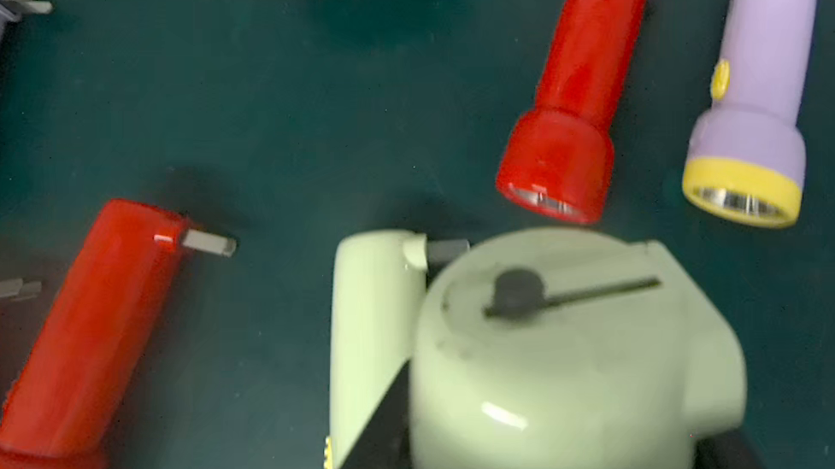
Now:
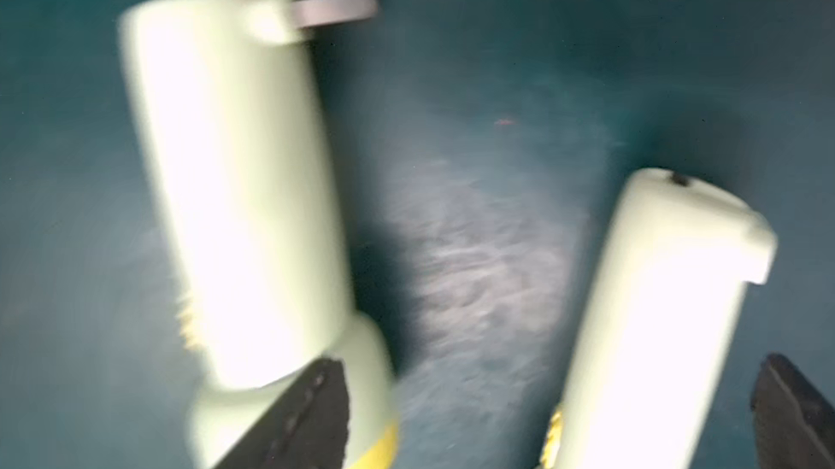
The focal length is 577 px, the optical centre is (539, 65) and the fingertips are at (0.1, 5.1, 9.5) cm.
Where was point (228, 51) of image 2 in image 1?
[390, 269]
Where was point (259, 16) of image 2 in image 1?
[410, 249]
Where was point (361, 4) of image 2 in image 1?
[463, 248]
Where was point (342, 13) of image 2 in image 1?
[452, 252]
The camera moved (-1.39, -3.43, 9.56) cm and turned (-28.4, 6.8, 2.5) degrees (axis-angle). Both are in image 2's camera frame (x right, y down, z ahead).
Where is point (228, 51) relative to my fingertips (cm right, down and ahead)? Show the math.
Same point in image 1: (390, 269)
Lens distortion: small
With the camera's turn undone = (390, 269) rotated by (28.4, -6.8, -2.5) degrees = (325, -16)
Disparity in x = 325 − 228 = 97 px
Pixels from centre = 325 − 539 = -214 px
Depth = (focal length × move right − pixels from centre × move ahead) ÷ disparity = (577 × (-1.39) − (-214) × 9.56) ÷ 97 = (-802.03 − (-2045.84)) ÷ 97 = 1243.81 ÷ 97 = 12.8 cm
Right of the camera = (x − centre x) × depth ÷ focal length = (228 − 539) × 12.8 ÷ 577 = -6.9 cm
Down from the camera = (y − centre y) × depth ÷ focal length = (51 − 65) × 12.8 ÷ 577 = -0.3 cm
From the fingertips = (right, down, depth) − fingertips = (-6.9, -0.3, 12.8) − (0.1, 5.1, 9.5) = (-7.0, -5.4, 3.3) cm
Between the fingers? no
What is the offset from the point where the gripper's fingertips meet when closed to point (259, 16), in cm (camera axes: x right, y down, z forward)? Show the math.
Same point in image 1: (410, 249)
Lens distortion: small
With the camera's turn undone = (410, 249) rotated by (28.4, -6.8, -2.5) degrees = (342, -36)
Disparity in x = 342 − 259 = 83 px
Pixels from centre = 342 − 539 = -197 px
Depth = (focal length × move right − pixels from centre × move ahead) ÷ disparity = (577 × (-1.39) − (-197) × 9.56) ÷ 83 = (-802.03 − (-1883.32)) ÷ 83 = 1081.29 ÷ 83 = 13.0 cm
Right of the camera = (x − centre x) × depth ÷ focal length = (259 − 539) × 13.0 ÷ 577 = -6.3 cm
Down from the camera = (y − centre y) × depth ÷ focal length = (16 − 65) × 13.0 ÷ 577 = -1.1 cm
From the fingertips = (right, down, depth) − fingertips = (-6.3, -1.1, 13.0) − (0.1, 5.1, 9.5) = (-6.4, -6.2, 3.5) cm
Between the fingers? no
